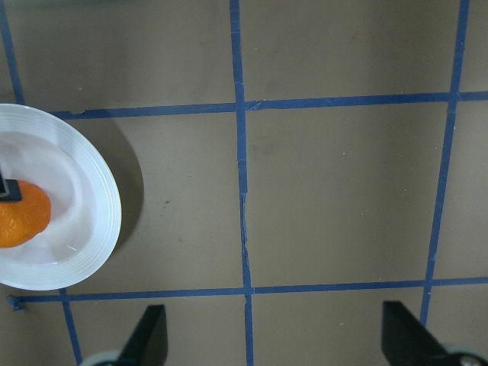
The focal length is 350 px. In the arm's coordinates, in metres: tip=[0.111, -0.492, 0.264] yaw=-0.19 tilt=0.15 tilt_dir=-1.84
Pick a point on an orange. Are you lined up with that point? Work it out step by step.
Orange: at (26, 217)
Going straight down, the gripper lands at: (258, 177)
Offset right in the image ≈ -0.247 m
Offset up in the image ≈ -0.027 m
Image right, in the arm's axes = (cos(yaw), sin(yaw)) = (cos(-0.19), sin(-0.19)) = (0.982, -0.189)
Image up, in the arm's axes = (-sin(yaw), cos(yaw)) = (0.189, 0.982)
Move = offset right · image right + offset up · image up = -0.247 · (0.982, -0.189) + (-0.027) · (0.189, 0.982) = (-0.248, 0.020) m
New position = tip + move = (0.111, -0.492) + (-0.248, 0.020) = (-0.137, -0.472) m
Length of the move = √((-0.248)² + 0.020²) = 0.249 m
Lined up (within 0.02 m)? 0.249 ≥ 0.02, so no
